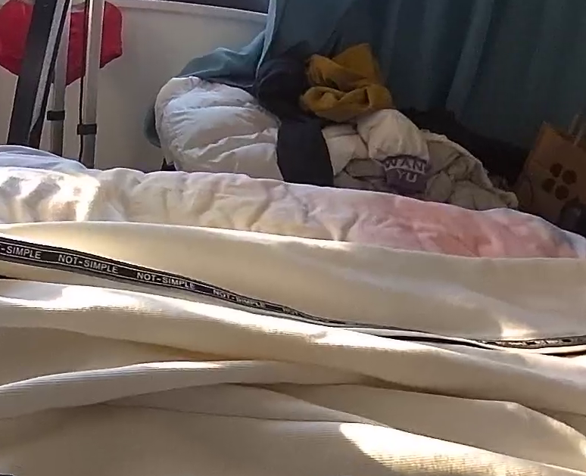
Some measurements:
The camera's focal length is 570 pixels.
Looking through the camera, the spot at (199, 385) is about 29.3 cm away.
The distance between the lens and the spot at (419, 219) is 68.9 cm.
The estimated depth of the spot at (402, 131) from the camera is 126.4 cm.
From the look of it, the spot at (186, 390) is 29.6 cm from the camera.
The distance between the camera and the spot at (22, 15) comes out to 128.5 cm.
